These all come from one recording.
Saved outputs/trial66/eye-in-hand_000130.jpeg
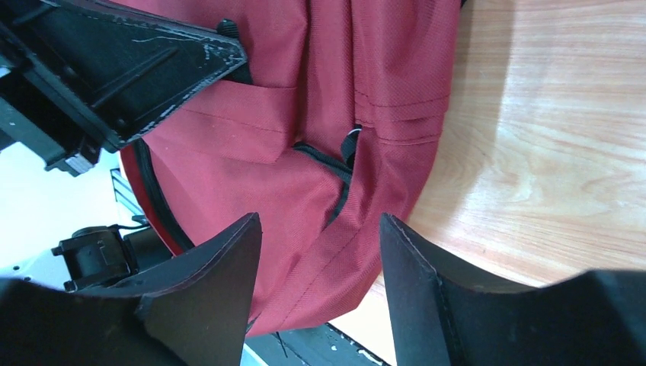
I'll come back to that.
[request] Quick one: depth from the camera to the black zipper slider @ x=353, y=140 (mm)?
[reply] approx. 181mm
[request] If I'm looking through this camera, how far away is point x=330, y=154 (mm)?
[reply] approx. 194mm
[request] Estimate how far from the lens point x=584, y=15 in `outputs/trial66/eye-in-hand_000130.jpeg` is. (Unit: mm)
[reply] approx. 135mm
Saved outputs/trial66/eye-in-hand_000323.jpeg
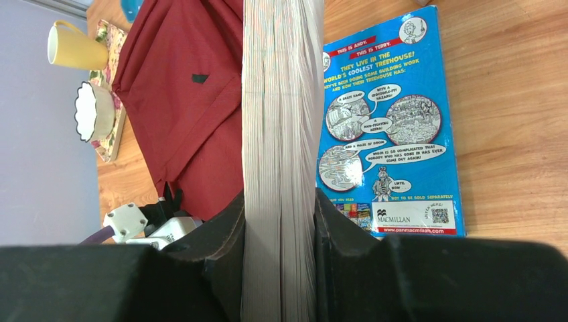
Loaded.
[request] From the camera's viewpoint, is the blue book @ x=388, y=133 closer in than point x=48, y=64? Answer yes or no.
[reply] yes
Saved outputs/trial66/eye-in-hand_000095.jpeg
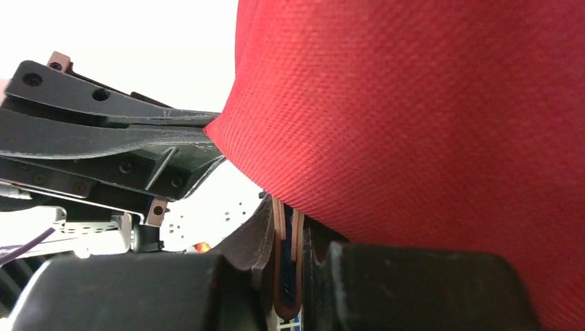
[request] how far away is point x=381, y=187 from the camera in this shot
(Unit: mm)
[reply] approx. 94mm
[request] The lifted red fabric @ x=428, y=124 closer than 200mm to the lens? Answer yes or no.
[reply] yes
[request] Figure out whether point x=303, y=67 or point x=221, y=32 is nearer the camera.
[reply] point x=303, y=67
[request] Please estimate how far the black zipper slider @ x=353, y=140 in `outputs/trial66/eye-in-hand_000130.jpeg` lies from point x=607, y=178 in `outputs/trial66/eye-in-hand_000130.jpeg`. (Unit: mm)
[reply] approx. 116mm
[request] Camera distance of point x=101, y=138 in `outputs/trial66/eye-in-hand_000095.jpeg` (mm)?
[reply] approx. 147mm
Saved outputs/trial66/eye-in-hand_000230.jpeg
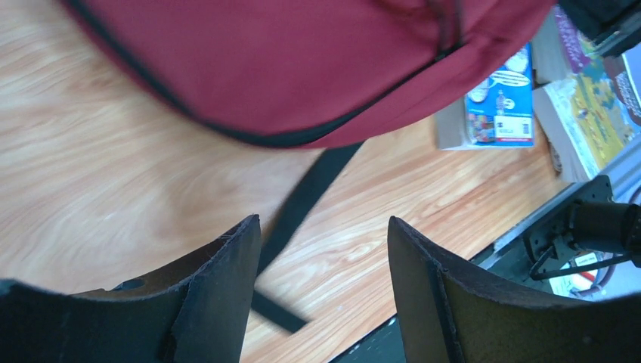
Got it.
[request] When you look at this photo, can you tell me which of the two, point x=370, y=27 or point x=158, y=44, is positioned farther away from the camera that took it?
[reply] point x=370, y=27
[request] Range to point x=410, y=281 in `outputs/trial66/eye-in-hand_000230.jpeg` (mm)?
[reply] approx. 107mm
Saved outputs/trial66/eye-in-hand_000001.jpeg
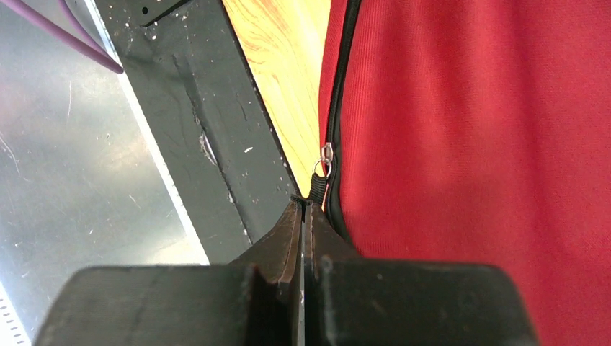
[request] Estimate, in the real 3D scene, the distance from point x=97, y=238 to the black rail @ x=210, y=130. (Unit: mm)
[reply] approx. 200mm
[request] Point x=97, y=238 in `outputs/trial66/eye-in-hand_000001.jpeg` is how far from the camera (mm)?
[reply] approx. 350mm
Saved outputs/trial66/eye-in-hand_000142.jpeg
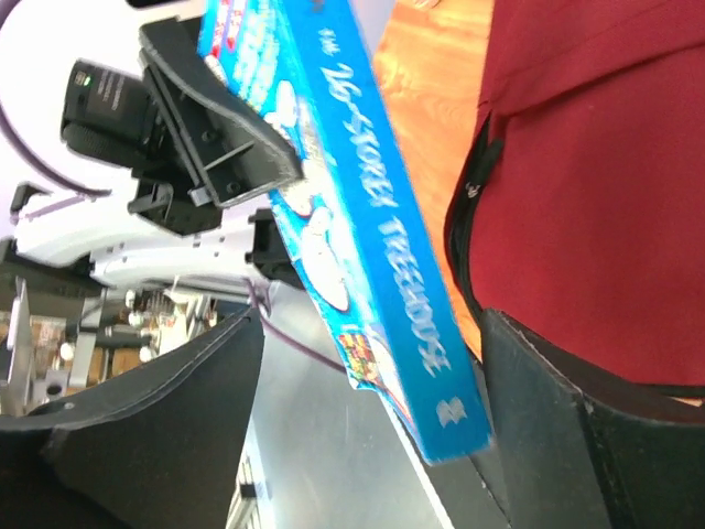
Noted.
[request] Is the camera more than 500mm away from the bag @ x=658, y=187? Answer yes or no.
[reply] no
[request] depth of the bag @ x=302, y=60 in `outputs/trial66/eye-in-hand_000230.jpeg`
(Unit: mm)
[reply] approx. 241mm
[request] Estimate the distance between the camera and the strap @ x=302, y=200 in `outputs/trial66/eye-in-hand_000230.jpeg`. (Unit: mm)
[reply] approx. 273mm
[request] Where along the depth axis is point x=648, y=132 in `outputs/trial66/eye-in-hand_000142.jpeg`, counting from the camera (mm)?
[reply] approx. 228mm
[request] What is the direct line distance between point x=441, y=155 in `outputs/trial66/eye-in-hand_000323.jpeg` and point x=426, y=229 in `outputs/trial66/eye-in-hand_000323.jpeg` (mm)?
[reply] approx. 63mm
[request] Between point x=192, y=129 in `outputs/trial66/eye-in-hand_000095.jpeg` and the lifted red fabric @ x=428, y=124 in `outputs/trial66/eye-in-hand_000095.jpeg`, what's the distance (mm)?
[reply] approx. 103mm
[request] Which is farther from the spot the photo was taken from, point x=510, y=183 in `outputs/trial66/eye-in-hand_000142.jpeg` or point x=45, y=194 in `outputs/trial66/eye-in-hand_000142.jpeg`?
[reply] point x=45, y=194 in `outputs/trial66/eye-in-hand_000142.jpeg`
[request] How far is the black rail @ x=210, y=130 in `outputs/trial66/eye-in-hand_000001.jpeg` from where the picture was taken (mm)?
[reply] approx. 283mm
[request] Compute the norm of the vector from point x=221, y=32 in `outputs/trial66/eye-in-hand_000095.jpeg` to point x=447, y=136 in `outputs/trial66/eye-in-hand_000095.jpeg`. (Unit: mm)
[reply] approx. 632mm
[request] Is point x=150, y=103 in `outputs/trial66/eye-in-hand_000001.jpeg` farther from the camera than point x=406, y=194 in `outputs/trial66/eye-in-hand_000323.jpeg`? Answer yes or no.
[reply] yes
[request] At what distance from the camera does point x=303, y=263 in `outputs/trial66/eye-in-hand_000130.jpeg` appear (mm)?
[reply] approx. 201mm
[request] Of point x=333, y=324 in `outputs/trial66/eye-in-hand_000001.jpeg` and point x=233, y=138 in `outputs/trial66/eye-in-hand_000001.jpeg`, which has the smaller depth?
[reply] point x=333, y=324 in `outputs/trial66/eye-in-hand_000001.jpeg`
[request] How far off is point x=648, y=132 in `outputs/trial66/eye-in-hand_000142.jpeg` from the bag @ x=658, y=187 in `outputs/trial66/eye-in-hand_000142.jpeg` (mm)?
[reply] approx. 29mm
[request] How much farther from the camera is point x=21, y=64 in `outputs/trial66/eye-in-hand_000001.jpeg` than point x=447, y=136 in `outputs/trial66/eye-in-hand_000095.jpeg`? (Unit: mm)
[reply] 247mm
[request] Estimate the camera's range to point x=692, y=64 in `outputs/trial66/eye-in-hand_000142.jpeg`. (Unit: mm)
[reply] approx. 209mm
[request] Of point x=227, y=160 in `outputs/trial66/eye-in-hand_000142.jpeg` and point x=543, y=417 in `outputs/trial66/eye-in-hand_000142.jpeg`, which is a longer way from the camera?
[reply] point x=227, y=160 in `outputs/trial66/eye-in-hand_000142.jpeg`
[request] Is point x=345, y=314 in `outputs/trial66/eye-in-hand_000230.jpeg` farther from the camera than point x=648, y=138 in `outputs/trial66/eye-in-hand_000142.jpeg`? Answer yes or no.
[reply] yes
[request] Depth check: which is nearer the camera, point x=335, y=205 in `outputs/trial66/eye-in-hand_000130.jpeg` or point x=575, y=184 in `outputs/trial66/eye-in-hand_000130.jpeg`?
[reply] point x=575, y=184 in `outputs/trial66/eye-in-hand_000130.jpeg`
